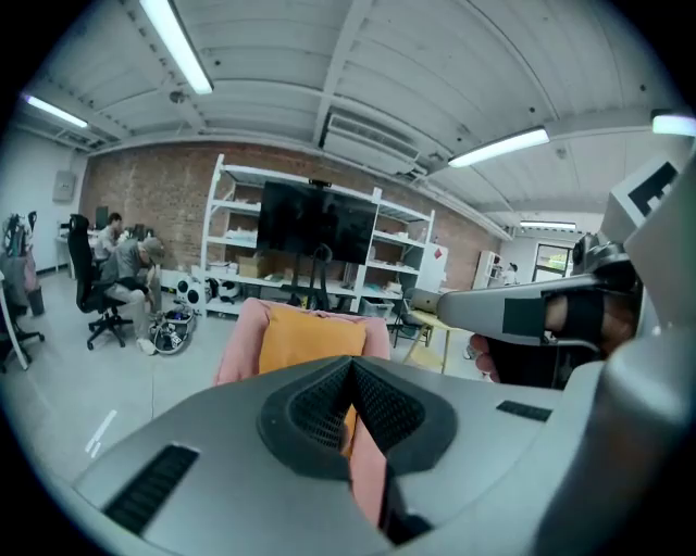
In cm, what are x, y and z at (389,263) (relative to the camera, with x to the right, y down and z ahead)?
(63.6, -19.7, 262.9)

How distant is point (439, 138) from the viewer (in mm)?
1618

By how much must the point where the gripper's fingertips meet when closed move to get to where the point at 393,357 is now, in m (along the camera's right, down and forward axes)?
(0.487, 0.918, 1.665)

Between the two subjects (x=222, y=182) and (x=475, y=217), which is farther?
(x=475, y=217)

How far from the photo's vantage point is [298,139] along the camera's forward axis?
2.035 m

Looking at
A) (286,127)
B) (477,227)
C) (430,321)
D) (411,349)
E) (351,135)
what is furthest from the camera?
(477,227)

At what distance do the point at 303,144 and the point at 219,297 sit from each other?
2.451m

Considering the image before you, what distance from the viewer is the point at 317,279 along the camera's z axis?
2255 millimetres

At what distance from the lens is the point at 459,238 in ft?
11.332

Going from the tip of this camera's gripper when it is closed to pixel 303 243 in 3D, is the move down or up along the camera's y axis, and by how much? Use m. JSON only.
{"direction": "up", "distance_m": 0.382}

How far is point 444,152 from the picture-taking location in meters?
1.657

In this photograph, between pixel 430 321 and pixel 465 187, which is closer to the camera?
pixel 430 321

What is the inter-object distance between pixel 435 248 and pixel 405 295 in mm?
949

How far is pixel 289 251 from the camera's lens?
1.632 meters

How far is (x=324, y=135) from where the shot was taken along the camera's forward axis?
1.961 metres

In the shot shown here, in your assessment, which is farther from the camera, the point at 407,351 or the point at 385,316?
the point at 385,316

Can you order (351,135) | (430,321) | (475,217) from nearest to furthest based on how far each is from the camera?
1. (430,321)
2. (351,135)
3. (475,217)

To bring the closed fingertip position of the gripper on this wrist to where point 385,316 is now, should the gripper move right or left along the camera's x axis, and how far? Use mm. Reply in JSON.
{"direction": "right", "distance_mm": 508}

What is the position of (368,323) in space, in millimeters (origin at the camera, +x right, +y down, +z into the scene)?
(76, 212, 707)

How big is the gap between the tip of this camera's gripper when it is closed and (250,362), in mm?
618

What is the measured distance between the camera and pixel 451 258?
3496 mm

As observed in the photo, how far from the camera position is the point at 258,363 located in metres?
0.537

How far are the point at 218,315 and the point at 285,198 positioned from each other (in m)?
1.704

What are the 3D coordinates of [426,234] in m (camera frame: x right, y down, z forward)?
(1.152, -0.630, 2.322)

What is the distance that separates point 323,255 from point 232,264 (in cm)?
125.3

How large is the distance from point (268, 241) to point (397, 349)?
1.999 meters

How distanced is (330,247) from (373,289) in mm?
1081
